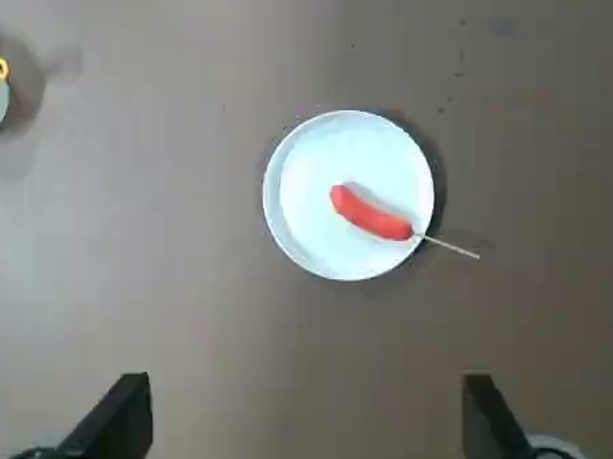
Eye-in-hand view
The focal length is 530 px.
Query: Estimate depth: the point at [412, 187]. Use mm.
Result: Its depth is about 569 millimeters.
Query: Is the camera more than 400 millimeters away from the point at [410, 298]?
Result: yes
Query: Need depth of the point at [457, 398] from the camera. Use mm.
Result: Maybe 613 millimeters.
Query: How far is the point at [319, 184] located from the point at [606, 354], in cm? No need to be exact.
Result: Just about 38 centimeters.
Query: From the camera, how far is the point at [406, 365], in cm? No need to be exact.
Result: Depth: 61 centimeters.
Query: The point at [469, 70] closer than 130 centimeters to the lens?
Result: yes
